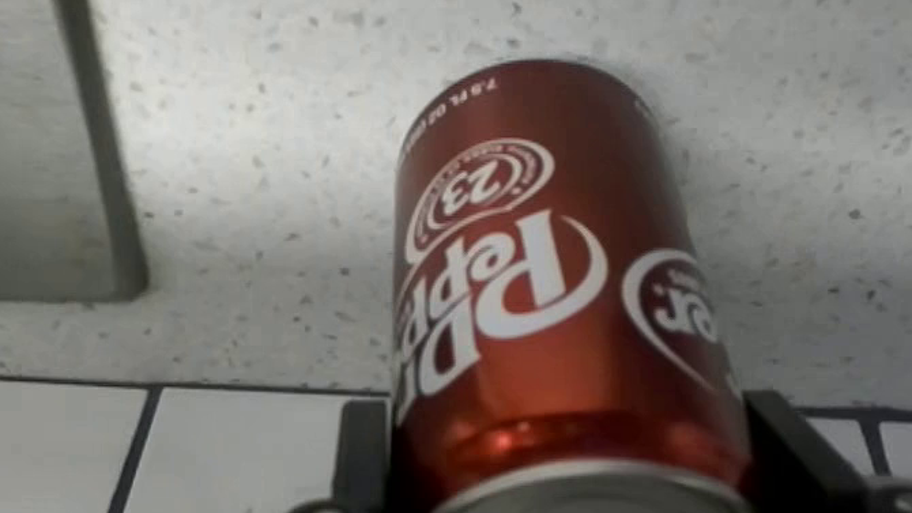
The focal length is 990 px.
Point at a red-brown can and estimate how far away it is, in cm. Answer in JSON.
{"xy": [572, 449], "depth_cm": 13.3}
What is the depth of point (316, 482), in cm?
27.2
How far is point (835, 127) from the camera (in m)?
0.212
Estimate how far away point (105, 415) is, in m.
0.290
